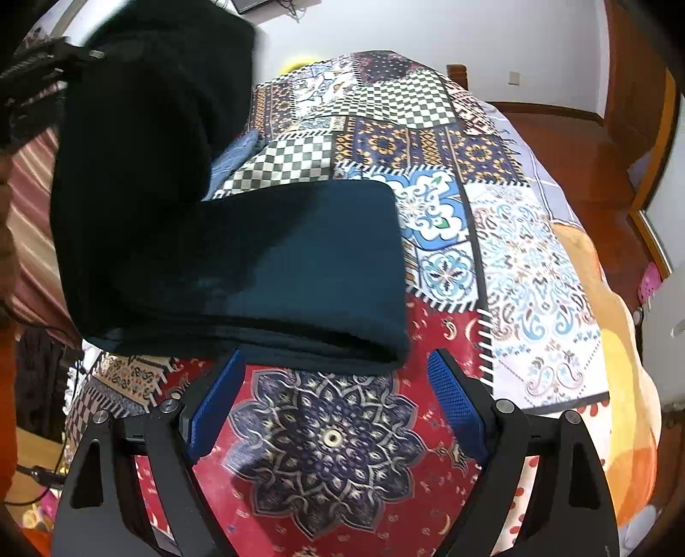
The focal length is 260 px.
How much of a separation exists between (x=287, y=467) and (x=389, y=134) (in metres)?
0.426

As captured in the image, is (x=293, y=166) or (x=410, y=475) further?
(x=293, y=166)

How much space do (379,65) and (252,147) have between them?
37.2 centimetres

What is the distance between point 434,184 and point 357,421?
0.933 feet

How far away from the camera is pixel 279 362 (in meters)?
0.155

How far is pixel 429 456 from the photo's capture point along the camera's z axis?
0.135 m

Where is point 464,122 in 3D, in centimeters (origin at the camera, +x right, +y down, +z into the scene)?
(21.3, -26.6, 33.8)

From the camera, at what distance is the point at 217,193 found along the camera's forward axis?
35.3cm

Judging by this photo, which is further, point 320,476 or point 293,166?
point 293,166

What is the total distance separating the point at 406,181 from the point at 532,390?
0.928 feet

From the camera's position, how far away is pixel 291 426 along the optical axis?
13.1 cm

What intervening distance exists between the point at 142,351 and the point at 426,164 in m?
0.390

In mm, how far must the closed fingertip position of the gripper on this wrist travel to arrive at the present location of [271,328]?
45

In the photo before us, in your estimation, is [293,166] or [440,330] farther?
[293,166]

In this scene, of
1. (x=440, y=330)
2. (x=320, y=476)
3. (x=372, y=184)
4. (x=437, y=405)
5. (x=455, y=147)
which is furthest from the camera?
(x=455, y=147)

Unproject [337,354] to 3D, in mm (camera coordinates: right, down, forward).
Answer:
(1, 41, 153)

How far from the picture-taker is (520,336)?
0.167 metres

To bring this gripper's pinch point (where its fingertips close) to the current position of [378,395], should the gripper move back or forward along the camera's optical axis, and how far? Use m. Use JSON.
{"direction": "forward", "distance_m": 0.023}

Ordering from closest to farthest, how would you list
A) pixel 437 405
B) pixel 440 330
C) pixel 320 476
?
pixel 320 476
pixel 437 405
pixel 440 330

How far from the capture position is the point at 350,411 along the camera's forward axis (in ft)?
0.465

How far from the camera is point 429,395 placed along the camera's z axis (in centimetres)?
16.3

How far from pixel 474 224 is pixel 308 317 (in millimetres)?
203

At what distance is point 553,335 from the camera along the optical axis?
0.489 ft

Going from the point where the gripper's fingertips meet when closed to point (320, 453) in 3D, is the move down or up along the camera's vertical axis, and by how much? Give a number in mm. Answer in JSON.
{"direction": "down", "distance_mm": 55}

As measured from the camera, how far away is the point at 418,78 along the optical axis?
40.1 centimetres

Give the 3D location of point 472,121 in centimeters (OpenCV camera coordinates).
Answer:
(22.8, -27.2, 33.5)

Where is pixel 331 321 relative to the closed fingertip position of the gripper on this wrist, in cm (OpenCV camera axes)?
(-0.3, -1.6, 1.6)
